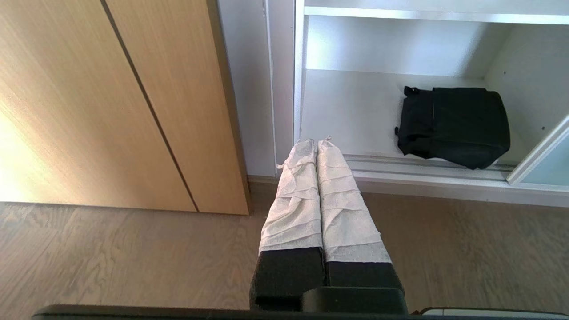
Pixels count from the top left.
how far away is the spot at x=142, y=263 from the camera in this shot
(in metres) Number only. 0.793
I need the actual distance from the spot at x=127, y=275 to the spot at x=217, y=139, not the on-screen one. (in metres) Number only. 0.472
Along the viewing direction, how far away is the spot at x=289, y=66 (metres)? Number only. 0.627
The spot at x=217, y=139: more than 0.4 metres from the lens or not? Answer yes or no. Yes
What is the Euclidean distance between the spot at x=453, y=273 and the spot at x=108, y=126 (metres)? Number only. 0.924
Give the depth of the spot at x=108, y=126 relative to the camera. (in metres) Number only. 0.611
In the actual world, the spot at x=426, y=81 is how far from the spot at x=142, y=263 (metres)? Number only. 1.236
